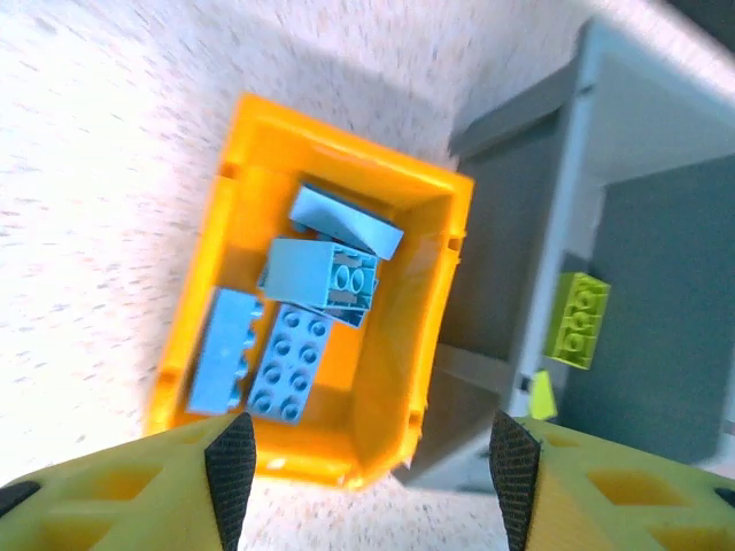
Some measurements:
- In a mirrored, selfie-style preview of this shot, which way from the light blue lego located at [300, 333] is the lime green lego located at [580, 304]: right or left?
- left
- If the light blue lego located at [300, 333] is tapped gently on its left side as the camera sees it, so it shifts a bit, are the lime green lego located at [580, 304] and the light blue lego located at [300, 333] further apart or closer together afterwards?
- closer together
